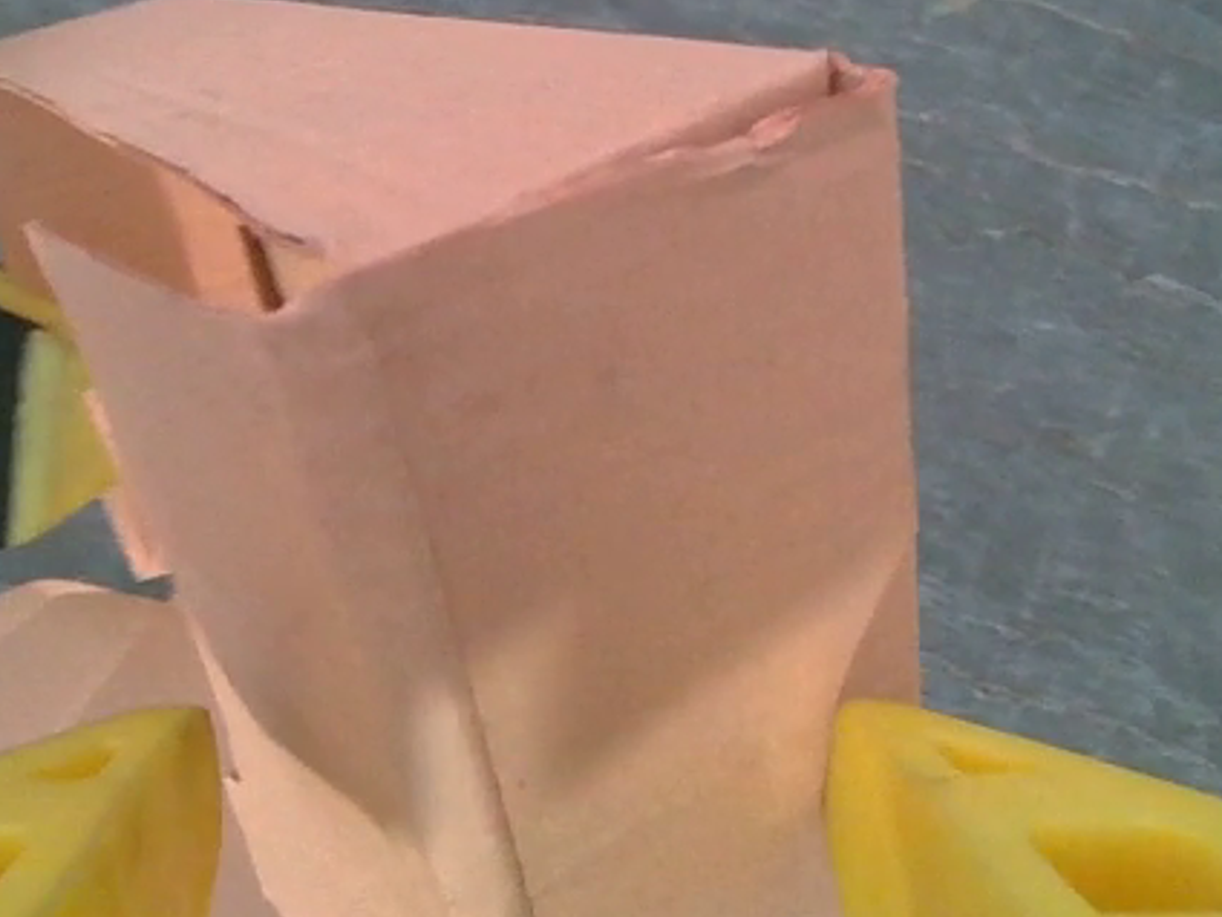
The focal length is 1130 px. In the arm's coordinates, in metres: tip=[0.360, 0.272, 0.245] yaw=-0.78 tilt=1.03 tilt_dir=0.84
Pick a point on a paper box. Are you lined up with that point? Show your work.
Paper box: pixel (592, 514)
Where the gripper would land, going straight down: (520, 755)
Error right in the image: about 0.006 m
Error up in the image: about 0.009 m
Image right, in the arm's axes = (cos(yaw), sin(yaw)) = (cos(-0.78), sin(-0.78)) = (0.711, -0.703)
Image up, in the arm's axes = (-sin(yaw), cos(yaw)) = (0.703, 0.711)
Move = error right * image right + error up * image up = 0.006 * (0.711, -0.703) + 0.009 * (0.703, 0.711) = (0.011, 0.002) m
Target = tip + move = (0.360, 0.272) + (0.011, 0.002) = (0.371, 0.274) m
Length of the move = sqrt(0.011^2 + 0.002^2) = 0.011 m
Lined up (within 0.02 m)? 0.011 < 0.02, so yes
